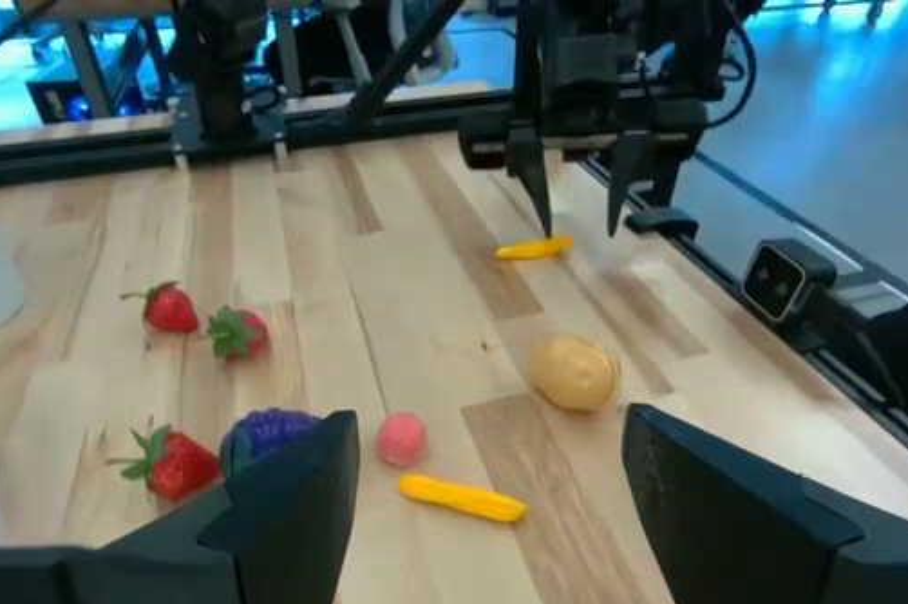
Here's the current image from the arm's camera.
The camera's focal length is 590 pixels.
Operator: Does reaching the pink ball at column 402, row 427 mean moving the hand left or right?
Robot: Left.
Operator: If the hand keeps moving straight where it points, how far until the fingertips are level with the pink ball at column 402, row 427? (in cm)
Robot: Roughly 18.5 cm.
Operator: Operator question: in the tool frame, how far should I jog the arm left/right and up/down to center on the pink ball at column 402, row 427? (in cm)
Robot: Left 2.8 cm, then down 10.2 cm.
